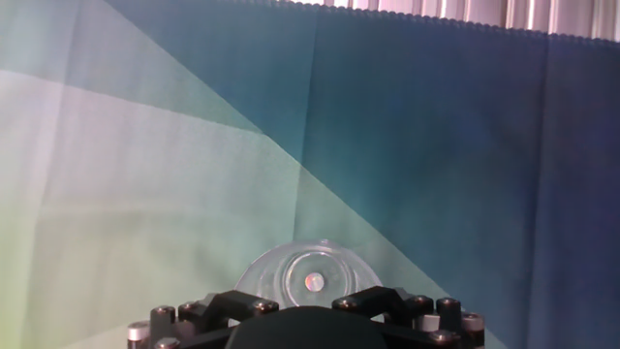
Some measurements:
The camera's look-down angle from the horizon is 85°.
